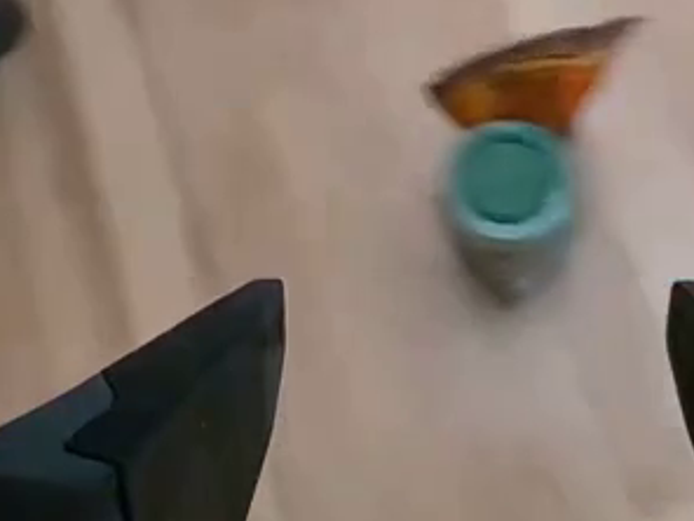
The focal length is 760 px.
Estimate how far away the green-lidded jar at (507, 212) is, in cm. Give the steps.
Physical span ≈ 4.3 cm
Opposite edges: (446, 212), (573, 212)
Span in the image = 573 − 446 = 127 px
Distance = focal length × physical span / span in the image = 760 × 4.3 / 127 = 25.7 cm
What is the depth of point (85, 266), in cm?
39.2
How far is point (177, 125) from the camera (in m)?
0.41
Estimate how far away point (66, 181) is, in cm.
41.1
